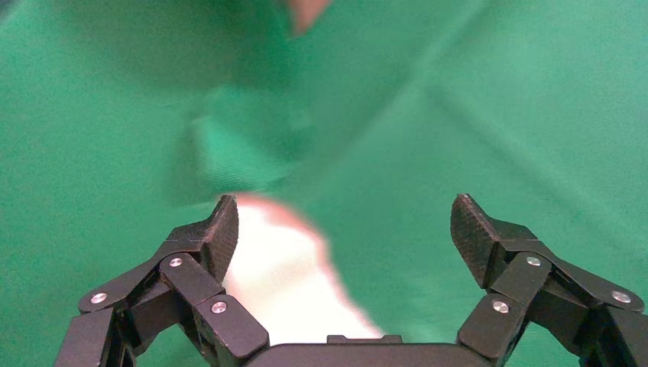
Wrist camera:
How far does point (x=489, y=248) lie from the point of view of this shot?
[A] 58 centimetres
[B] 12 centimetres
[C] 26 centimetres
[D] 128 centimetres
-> [B] 12 centimetres
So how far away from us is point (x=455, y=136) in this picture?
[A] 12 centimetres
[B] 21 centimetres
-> [B] 21 centimetres
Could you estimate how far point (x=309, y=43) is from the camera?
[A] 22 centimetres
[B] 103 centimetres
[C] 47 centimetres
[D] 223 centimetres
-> [A] 22 centimetres
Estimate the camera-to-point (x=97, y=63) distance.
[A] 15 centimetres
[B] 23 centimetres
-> [B] 23 centimetres
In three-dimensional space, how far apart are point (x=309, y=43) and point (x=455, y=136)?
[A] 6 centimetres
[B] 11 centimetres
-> [B] 11 centimetres
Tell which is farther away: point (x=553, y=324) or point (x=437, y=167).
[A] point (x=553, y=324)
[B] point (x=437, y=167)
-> [B] point (x=437, y=167)
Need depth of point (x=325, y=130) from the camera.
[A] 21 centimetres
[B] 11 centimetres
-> [A] 21 centimetres
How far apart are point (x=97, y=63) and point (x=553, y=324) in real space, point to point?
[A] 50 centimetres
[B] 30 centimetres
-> [B] 30 centimetres
